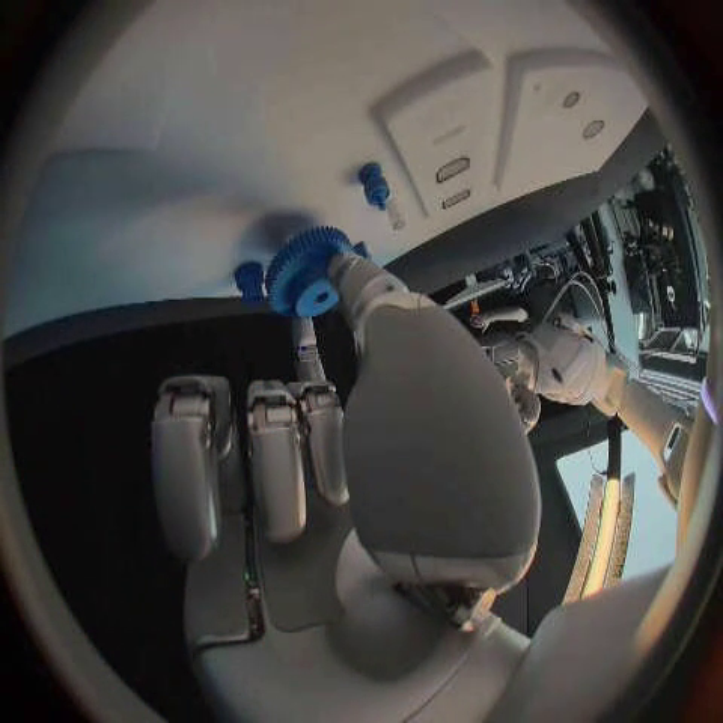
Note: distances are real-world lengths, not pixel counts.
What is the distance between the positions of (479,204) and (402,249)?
9.1cm

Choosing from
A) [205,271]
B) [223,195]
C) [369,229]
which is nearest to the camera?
[223,195]

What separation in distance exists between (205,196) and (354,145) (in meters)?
0.071

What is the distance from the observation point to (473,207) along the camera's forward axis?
15.1 centimetres

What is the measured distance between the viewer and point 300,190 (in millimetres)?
90

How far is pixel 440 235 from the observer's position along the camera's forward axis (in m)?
0.204

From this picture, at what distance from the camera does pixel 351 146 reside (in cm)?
7.5

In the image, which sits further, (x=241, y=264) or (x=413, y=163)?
(x=241, y=264)

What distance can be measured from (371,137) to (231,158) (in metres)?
0.062

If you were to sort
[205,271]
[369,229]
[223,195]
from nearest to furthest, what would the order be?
[223,195] < [205,271] < [369,229]

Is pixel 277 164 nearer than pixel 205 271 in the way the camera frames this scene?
Yes

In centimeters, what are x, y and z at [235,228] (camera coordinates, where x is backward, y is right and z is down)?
(-9.2, -6.7, -5.9)

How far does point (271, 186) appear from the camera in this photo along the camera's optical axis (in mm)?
79

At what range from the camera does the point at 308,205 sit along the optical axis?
0.337 ft

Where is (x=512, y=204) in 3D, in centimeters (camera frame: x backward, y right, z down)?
(-15.7, 17.1, -13.8)

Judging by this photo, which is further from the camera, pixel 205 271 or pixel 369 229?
pixel 369 229

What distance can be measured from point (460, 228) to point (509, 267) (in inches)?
56.38

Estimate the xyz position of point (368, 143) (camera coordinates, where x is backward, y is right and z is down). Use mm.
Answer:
(-76, 6, -83)

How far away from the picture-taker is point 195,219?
0.233 feet

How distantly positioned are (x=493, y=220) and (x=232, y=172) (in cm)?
26.2

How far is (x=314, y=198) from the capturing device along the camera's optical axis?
9.9cm

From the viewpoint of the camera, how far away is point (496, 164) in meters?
0.096

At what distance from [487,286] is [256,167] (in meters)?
1.516
